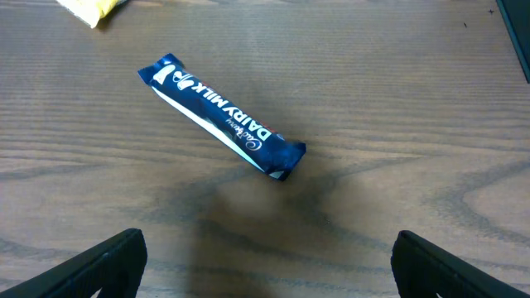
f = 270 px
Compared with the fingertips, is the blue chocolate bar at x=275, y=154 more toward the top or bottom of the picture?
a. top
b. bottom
a
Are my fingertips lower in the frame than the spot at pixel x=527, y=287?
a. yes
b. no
b
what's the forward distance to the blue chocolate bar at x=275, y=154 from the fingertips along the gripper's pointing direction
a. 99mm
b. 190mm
a
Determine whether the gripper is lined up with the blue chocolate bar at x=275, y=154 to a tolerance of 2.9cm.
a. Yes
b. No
a
